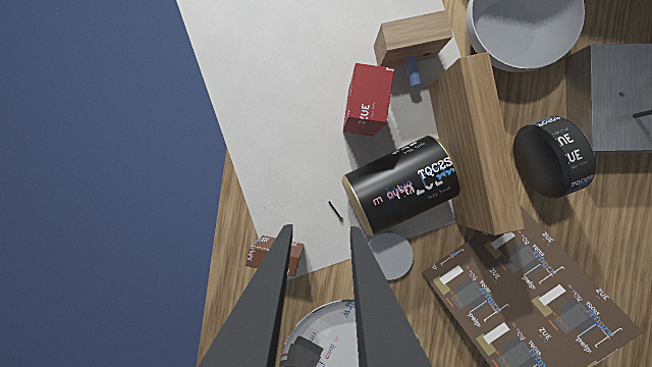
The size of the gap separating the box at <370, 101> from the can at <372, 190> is 2.7 cm.
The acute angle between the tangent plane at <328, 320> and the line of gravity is 89 degrees.
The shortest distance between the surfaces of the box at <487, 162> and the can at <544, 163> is 4.9 cm.
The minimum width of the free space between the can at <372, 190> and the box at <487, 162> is 0.4 cm.
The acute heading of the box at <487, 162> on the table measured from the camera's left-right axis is 78 degrees.
